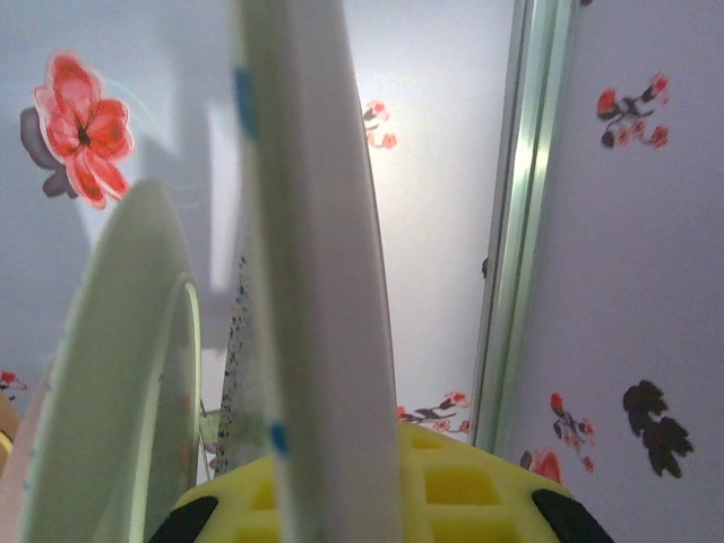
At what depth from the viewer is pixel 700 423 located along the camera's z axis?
0.237m

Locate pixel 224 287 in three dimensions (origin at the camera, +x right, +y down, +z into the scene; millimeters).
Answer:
(-136, 15, 425)

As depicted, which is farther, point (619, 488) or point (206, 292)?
point (206, 292)

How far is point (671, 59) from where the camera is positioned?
0.792 ft

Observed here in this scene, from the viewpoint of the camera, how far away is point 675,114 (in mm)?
240

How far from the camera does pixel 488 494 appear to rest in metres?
0.065

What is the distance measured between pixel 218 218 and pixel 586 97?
313mm

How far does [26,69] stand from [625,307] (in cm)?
47.1

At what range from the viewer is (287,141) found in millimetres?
60

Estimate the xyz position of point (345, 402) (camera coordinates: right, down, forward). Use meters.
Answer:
(-0.003, 0.018, 0.061)

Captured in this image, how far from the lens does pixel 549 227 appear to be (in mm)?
375

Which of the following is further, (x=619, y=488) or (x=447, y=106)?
(x=447, y=106)

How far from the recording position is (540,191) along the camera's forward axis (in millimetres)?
375

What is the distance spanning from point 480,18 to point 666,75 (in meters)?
0.157

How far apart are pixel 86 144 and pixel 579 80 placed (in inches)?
15.43

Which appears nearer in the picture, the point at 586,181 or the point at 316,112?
the point at 316,112

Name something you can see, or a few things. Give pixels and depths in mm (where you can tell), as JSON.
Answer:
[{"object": "metal corner post", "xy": [514, 227], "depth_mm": 391}, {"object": "speckled plate", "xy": [238, 394]}]

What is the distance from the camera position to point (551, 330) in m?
0.386
